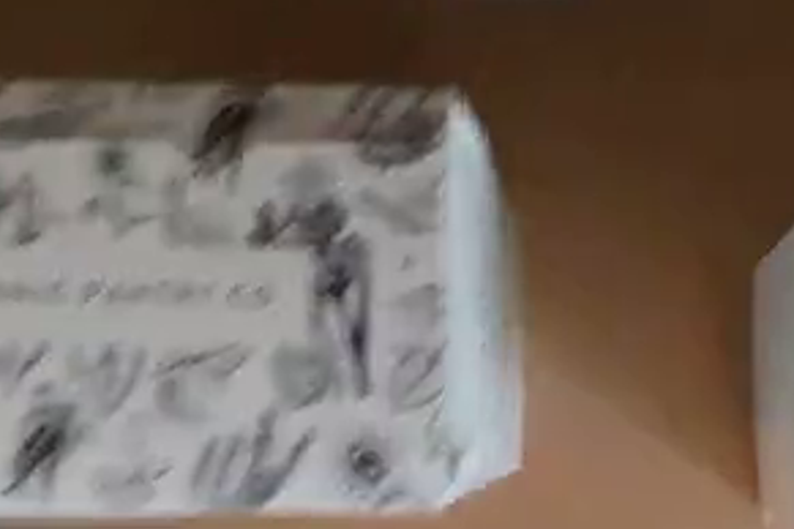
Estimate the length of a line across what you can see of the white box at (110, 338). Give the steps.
Physical span ~ 6.5 cm
Endpoints: (110, 85), (110, 519)
Apparent span = 519 - 85 = 434 px
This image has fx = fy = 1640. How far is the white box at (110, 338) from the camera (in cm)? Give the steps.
Depth = focal length * physical span / apparent span = 1640 * 6.5 / 434 = 24.6 cm
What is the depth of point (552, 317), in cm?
43.1
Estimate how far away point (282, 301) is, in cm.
24.4
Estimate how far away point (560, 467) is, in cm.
42.7
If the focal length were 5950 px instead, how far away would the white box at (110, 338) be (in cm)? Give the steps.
Depth = focal length * physical span / apparent span = 5950 * 6.5 / 434 = 89.1 cm
